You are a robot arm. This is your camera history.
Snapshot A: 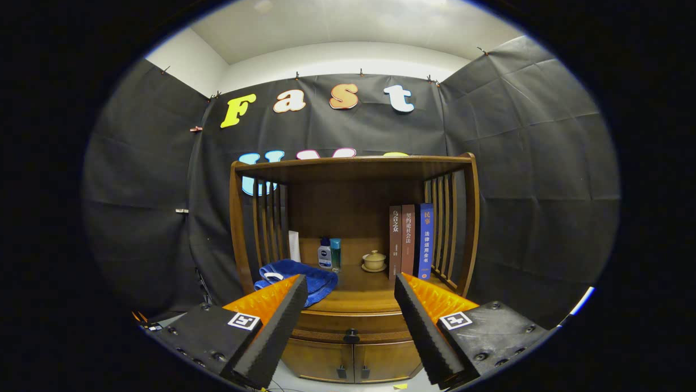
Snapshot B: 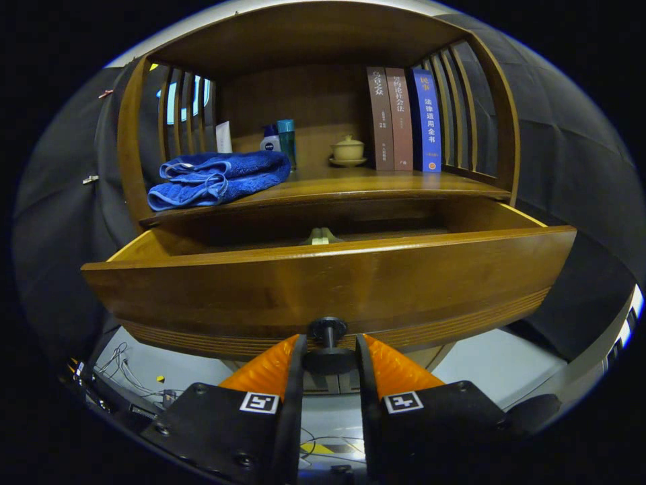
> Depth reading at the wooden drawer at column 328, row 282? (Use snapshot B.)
~13.0 centimeters
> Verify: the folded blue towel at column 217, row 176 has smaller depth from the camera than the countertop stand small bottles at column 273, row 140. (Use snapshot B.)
yes
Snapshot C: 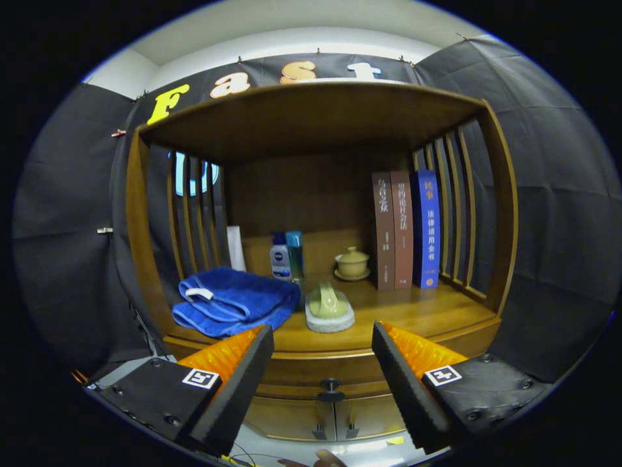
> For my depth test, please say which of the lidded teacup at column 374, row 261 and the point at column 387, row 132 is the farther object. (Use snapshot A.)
the point at column 387, row 132
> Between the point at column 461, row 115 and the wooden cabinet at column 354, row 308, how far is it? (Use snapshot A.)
~133.9 centimeters
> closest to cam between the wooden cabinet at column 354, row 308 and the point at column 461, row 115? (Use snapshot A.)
the wooden cabinet at column 354, row 308
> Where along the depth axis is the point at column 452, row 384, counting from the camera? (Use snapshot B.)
~5.9 centimeters
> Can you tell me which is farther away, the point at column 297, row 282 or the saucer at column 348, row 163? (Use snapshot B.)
the saucer at column 348, row 163
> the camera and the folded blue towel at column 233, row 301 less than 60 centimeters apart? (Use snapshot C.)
yes
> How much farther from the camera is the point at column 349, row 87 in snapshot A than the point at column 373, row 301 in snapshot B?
101.2 centimeters
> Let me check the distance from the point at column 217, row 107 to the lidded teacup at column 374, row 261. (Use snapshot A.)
~170.2 centimeters
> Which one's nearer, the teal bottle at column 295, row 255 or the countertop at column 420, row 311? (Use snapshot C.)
the countertop
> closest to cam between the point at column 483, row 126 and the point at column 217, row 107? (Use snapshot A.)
the point at column 483, row 126
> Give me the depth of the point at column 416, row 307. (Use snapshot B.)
~13.9 centimeters
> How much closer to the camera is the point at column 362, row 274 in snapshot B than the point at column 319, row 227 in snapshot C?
43.9 centimeters
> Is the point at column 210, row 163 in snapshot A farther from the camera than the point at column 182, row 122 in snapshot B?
yes
